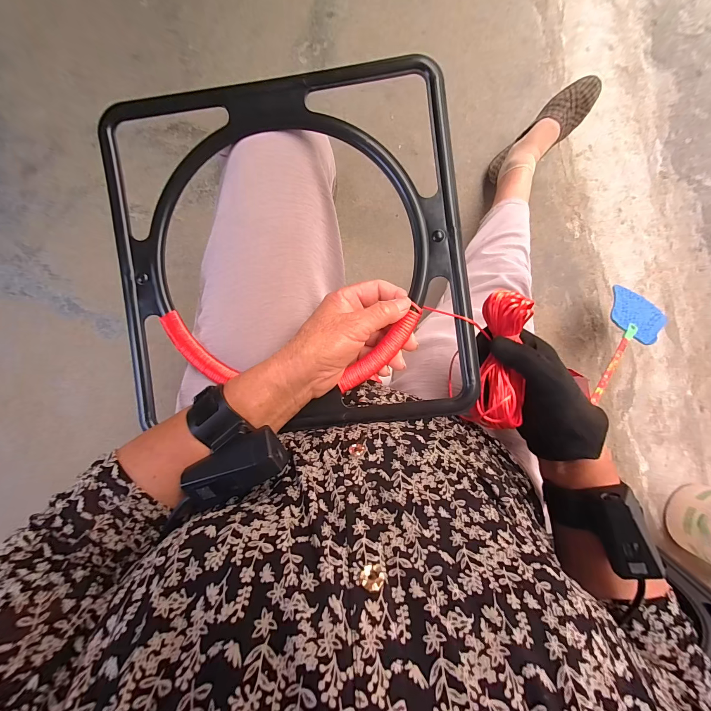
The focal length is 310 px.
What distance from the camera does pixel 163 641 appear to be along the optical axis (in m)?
0.136

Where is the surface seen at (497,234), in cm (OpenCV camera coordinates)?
(28.6, -24.7, 62.4)

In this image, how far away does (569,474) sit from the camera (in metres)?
0.296

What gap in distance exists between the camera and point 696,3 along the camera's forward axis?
0.886 meters

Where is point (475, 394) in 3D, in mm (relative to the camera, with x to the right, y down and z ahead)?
(108, 35, 281)

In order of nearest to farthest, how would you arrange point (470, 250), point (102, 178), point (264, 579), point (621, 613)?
point (264, 579) < point (621, 613) < point (470, 250) < point (102, 178)

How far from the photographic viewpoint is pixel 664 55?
88.4 cm

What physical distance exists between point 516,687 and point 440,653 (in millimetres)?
33

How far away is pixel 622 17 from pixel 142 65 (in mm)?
1386

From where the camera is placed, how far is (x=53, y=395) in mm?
883

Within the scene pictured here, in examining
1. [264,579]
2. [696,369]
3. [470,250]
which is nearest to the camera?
[264,579]

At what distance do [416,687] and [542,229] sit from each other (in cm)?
97.0

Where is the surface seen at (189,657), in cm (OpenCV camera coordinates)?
(-6.9, 12.4, 12.9)

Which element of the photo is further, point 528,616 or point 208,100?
point 208,100

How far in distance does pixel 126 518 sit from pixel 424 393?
301 mm

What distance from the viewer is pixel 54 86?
0.886 metres

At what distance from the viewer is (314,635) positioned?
0.443ft

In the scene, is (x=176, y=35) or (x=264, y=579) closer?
(x=264, y=579)

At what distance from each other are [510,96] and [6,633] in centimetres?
124.3

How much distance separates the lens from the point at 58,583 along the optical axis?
0.191m

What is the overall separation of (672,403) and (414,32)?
121.8 cm

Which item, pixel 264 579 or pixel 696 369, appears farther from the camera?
pixel 696 369

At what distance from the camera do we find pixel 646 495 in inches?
30.57
